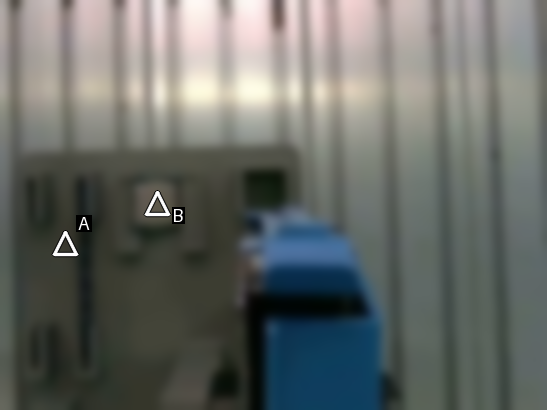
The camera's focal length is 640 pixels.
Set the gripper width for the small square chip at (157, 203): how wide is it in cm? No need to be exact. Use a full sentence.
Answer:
Width-wise, the small square chip at (157, 203) comes in at 3 cm.
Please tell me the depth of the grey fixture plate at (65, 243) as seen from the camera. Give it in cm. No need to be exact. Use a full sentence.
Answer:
The grey fixture plate at (65, 243) is at a depth of 47 cm.
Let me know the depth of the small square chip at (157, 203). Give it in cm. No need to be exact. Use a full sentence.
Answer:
The small square chip at (157, 203) has a depth from the camera of 46 cm.
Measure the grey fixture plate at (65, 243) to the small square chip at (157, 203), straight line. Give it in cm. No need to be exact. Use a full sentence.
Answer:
Taking depth into account, the grey fixture plate at (65, 243) and the small square chip at (157, 203) are 8 cm apart.
